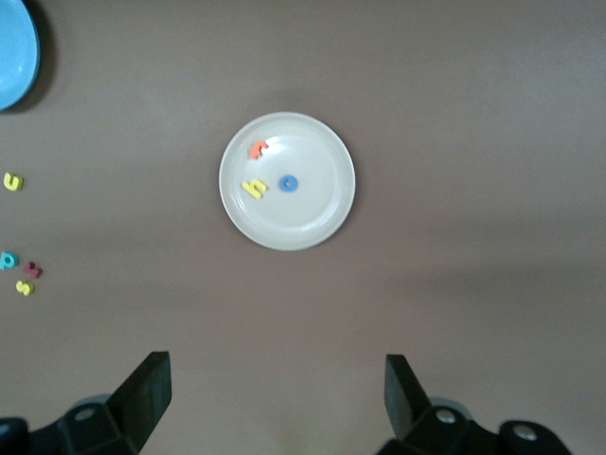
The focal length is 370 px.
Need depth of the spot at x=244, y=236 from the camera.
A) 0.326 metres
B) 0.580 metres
B
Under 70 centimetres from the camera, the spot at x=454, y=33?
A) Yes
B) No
A
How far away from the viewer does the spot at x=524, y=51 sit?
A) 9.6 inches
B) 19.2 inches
B
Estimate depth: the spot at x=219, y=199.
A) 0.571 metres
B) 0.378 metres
A
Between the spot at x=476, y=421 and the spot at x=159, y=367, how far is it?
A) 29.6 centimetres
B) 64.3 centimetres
B
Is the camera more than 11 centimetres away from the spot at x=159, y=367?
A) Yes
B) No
A
